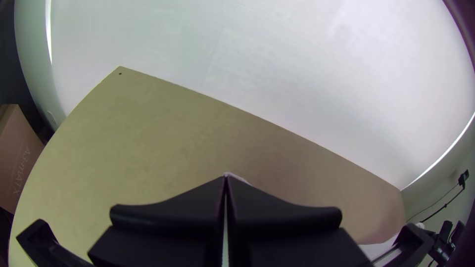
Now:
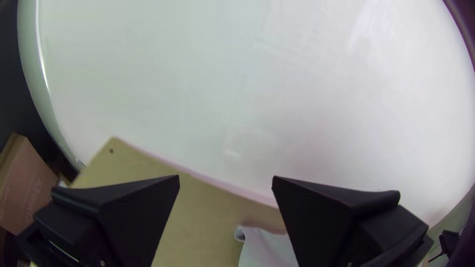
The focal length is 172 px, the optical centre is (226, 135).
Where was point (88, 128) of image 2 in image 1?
[94, 69]
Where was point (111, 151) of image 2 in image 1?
[120, 73]
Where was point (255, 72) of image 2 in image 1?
[230, 12]
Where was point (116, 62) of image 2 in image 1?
[140, 8]
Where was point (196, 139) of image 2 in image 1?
[190, 58]
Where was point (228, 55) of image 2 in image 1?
[216, 4]
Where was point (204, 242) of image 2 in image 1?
[193, 124]
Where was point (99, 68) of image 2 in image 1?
[123, 13]
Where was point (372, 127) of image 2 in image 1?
[307, 48]
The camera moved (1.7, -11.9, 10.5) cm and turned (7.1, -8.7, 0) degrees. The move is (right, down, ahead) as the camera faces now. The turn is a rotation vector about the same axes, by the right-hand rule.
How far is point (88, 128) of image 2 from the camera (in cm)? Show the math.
Same point in image 1: (94, 69)
Lens distortion: too large to triangulate
Estimated depth ≈ 30.4 cm
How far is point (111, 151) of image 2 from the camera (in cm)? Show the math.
Same point in image 1: (120, 73)
Lens distortion: too large to triangulate
Estimated depth ≈ 24.2 cm
